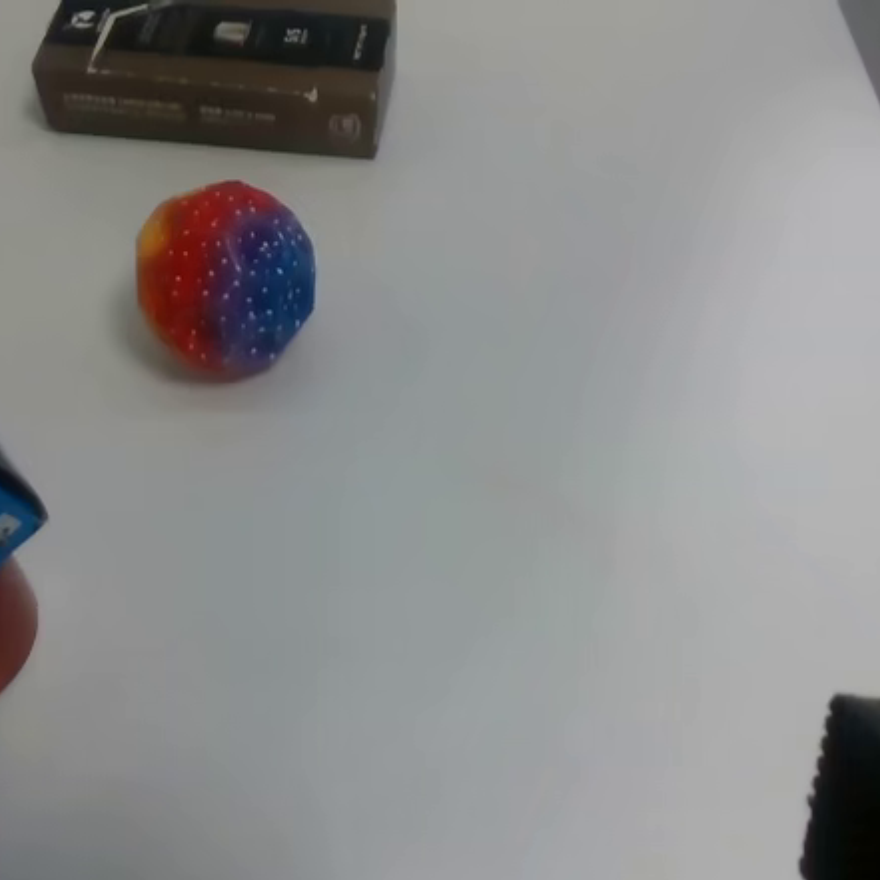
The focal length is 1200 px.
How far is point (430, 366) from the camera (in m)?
0.38
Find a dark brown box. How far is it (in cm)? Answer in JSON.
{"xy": [214, 74], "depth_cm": 42.3}
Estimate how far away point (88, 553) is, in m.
0.34
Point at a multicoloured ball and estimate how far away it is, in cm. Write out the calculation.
Pixel: (226, 280)
Opposite edges: (225, 182), (225, 380)
Apparent span = 380 - 182 = 198 px
True span: about 5.9 cm
Distance = focal length * true span / apparent span = 1200 * 5.9 / 198 = 35.8 cm
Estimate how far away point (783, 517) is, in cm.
35.1
